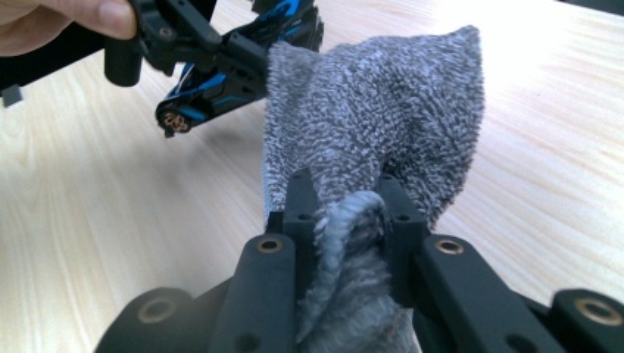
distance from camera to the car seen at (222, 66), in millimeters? The range from the camera to the car seen at (222, 66) is 169 mm.
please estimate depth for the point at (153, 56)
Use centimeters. The distance from the camera to the point at (153, 56) is 14.9 cm.
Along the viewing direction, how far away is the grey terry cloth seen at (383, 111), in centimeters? In this image, the depth of the grey terry cloth seen at (383, 111) is roughly 10.9 cm.
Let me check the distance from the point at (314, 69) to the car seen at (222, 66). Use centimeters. As the crow flies, the point at (314, 69) to the car seen at (222, 66) is 5.7 cm.
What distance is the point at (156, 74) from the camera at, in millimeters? The estimated depth of the point at (156, 74) from the camera is 378 mm.
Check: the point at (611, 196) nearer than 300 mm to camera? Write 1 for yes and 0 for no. 1
